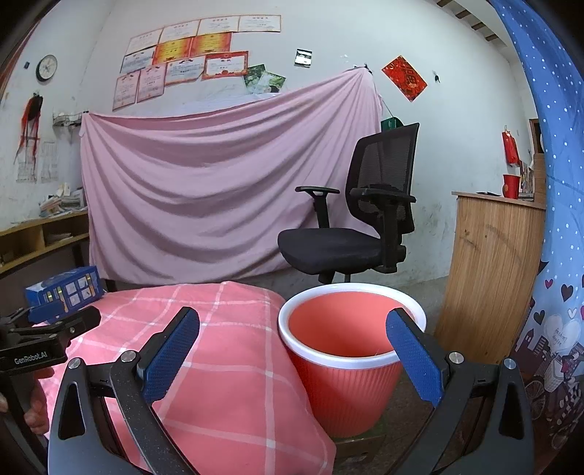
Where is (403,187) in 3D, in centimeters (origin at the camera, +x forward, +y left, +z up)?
(73.2, -41.9, 20.6)

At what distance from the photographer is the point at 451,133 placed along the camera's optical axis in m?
1.318

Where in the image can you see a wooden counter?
(489,270)

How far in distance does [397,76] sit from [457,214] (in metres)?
1.264

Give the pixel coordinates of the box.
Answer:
[66, 291]

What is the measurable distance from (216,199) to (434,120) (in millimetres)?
1681

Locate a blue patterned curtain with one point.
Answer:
[555, 256]

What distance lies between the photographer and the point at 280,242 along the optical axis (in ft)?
3.129

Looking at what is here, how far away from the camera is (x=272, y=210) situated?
3.963 feet

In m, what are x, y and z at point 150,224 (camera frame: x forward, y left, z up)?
(1.069, 0.770, 0.109)

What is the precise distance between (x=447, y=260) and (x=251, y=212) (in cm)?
160.5

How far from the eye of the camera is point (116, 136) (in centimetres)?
93.0

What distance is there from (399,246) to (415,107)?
49.05 inches

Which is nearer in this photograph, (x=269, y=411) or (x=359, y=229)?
(x=269, y=411)

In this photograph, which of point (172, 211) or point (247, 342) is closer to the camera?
point (247, 342)

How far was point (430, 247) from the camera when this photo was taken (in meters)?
1.478

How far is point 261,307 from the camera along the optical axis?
0.415 metres

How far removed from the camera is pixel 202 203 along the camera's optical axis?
1120 mm

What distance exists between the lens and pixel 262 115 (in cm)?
108.6

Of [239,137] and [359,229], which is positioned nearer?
[239,137]
